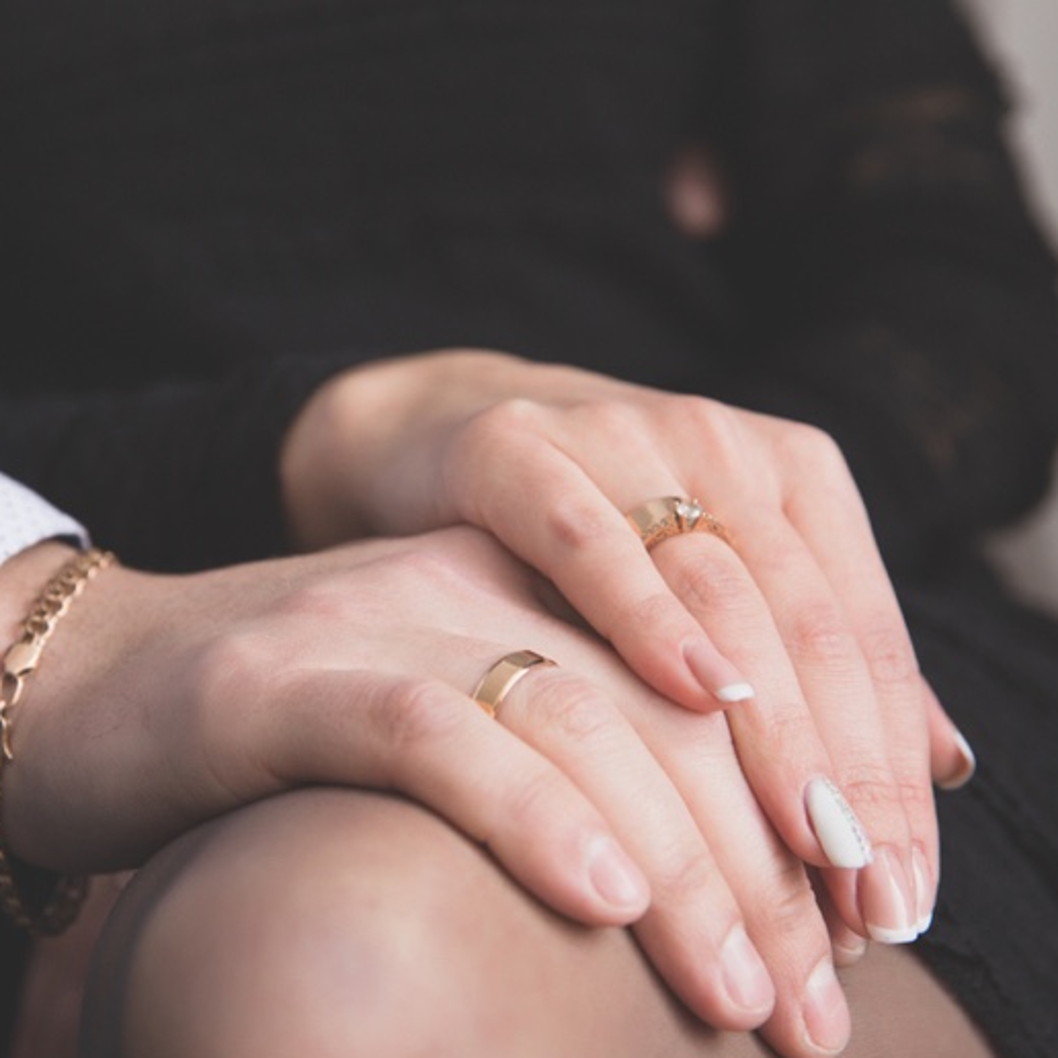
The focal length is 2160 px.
Q1. what is distance of the gold chain bracelet to the camera
[meters] Round it. Answer in a sentence.
A1. The gold chain bracelet sits about 0.43 metres away.

Q2. how long the gold ring at pixel <673, 519> is (meters)? Round it. Tell me briefly.
A2. close to 0.02 metres

Q3. Distance from the gold chain bracelet at pixel <3, 755> to the gold ring at pixel <673, 519> (meters)? Round it. Answer in a sentence.
A3. The distance is about 0.14 metres.

